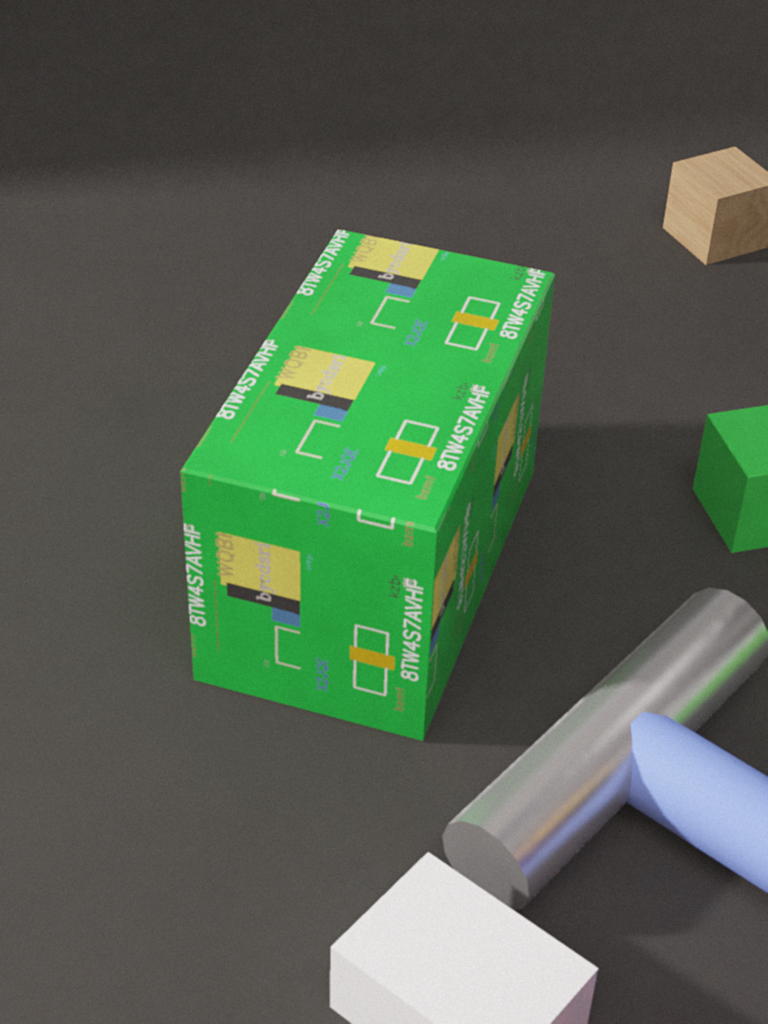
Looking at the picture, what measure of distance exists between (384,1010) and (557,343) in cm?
28.5

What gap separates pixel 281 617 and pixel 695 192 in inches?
10.87

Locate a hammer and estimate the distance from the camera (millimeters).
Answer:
(630, 761), 439 millimeters

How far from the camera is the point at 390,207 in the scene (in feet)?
2.21

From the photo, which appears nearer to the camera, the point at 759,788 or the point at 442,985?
the point at 442,985

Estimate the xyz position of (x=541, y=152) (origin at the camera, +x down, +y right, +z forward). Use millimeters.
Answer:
(-147, 64, 709)

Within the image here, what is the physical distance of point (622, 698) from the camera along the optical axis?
448 mm

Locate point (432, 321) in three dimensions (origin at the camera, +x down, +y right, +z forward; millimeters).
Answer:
(-53, 14, 484)

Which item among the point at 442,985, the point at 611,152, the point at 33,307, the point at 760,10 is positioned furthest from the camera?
the point at 760,10

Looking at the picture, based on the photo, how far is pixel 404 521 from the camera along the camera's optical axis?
42.1 cm

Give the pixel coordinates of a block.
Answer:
(718,205)

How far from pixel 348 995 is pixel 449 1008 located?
2.9cm

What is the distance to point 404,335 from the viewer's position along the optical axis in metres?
0.48

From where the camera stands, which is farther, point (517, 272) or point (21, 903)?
point (517, 272)

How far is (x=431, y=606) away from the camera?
0.44 m

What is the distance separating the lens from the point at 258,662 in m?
0.47

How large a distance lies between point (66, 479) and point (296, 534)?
13.8 cm

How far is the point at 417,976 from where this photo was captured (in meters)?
0.39

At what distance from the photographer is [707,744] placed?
17.35 inches
